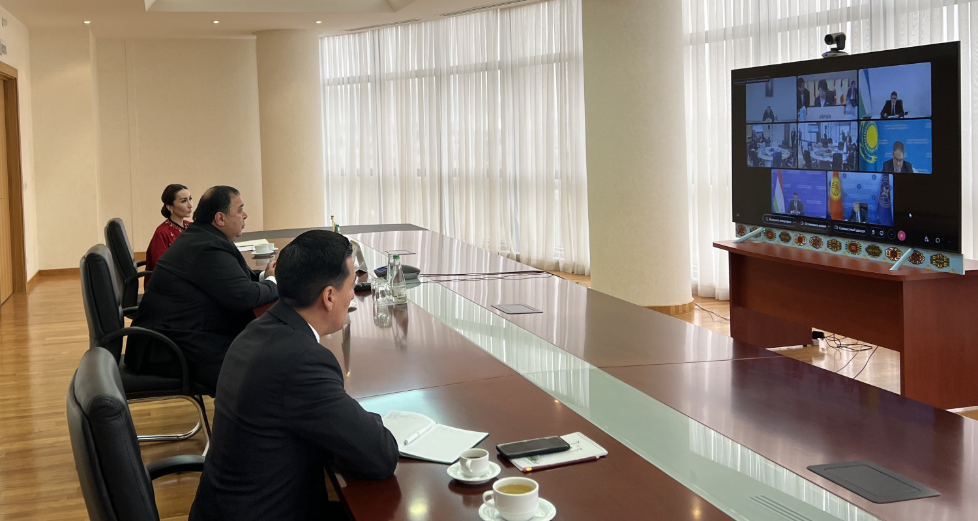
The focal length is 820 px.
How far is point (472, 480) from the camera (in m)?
1.700
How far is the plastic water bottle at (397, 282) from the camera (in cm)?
352.7
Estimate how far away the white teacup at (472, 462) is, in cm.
169.4
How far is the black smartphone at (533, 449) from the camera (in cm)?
182.4
